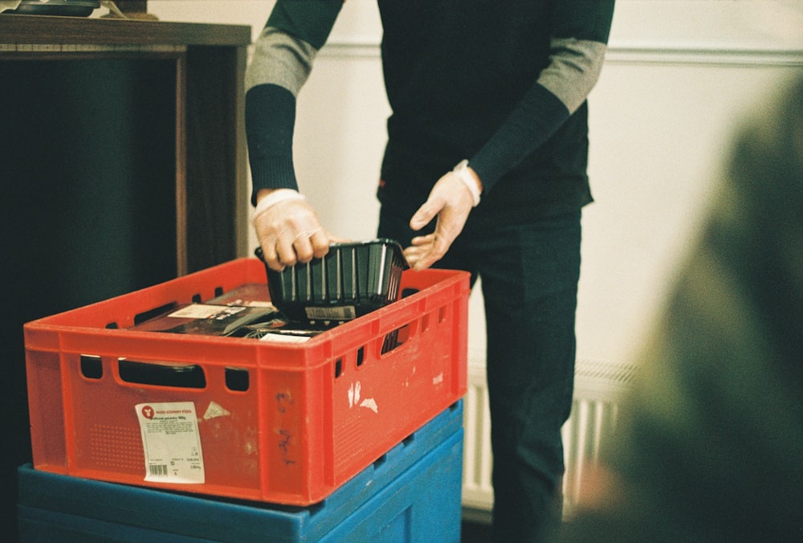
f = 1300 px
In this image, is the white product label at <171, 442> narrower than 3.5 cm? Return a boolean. false
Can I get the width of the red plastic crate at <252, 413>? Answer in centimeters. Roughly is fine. about 32 cm
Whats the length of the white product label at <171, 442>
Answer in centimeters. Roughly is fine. about 11 cm
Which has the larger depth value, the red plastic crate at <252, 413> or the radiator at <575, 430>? the radiator
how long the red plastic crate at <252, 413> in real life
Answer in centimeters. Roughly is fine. about 59 cm
